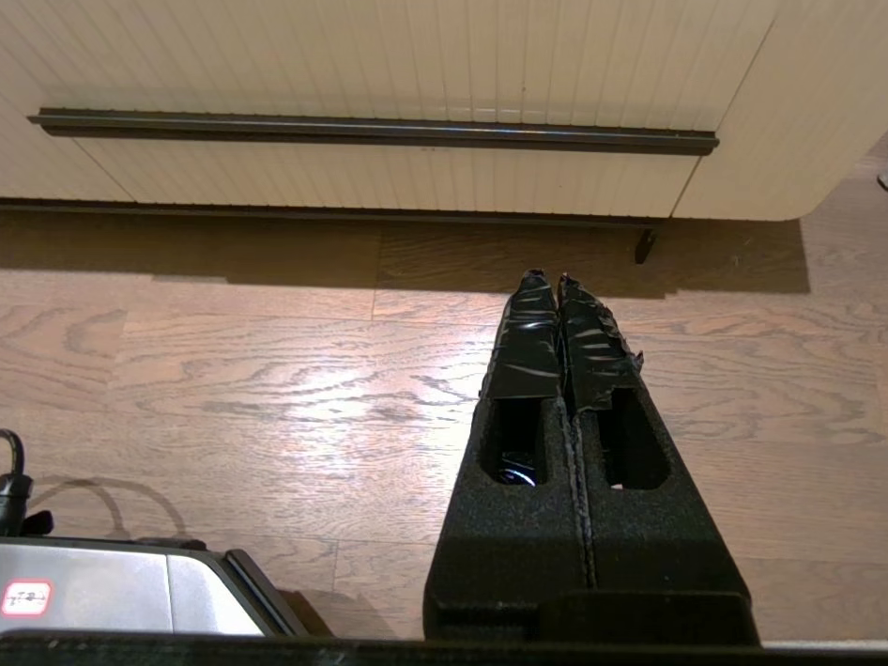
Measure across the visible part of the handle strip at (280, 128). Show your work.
Actual size ≈ 60.0 cm
Opposite edges: (30, 121), (718, 142)
Size in the image = √((718 − 30)² + (142 − 121)²) = 688 px
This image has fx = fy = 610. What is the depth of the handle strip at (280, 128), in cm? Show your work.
Depth = focal length × actual size / size in the image = 610 × 60.0 / 688 = 53.2 cm
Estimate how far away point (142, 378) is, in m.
0.736
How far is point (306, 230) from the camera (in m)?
0.799
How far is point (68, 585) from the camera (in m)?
0.419
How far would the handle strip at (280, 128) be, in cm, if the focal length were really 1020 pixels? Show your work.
Depth = focal length × actual size / size in the image = 1020 × 60.0 / 688 = 89.0 cm
